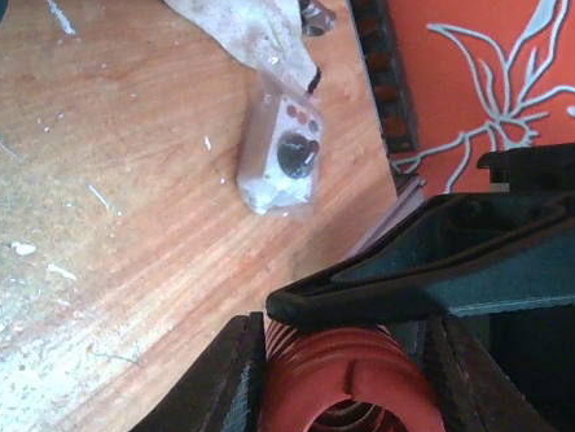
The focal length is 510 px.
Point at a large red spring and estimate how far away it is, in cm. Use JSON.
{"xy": [338, 371], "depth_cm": 7.9}
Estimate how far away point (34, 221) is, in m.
0.290
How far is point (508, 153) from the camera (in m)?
0.156
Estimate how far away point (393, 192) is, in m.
0.687
